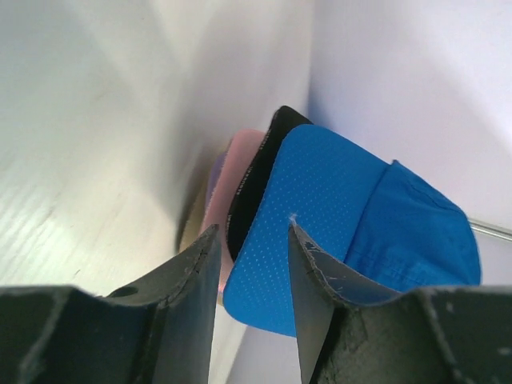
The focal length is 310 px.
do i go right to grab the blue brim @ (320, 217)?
yes
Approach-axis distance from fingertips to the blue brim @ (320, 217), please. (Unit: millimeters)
41 millimeters
